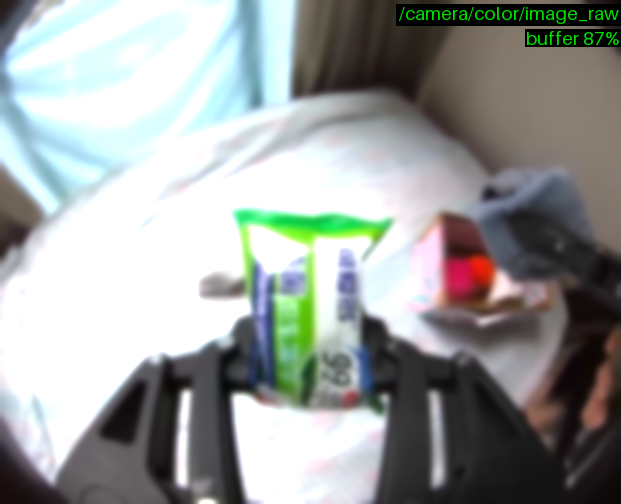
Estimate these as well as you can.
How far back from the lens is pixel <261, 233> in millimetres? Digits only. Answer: 94
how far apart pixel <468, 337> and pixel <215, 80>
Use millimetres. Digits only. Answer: 1056
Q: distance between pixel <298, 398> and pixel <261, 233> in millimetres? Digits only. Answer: 66
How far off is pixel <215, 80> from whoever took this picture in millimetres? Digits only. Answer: 677
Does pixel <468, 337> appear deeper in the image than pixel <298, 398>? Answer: yes
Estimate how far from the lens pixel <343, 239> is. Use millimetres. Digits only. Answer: 92
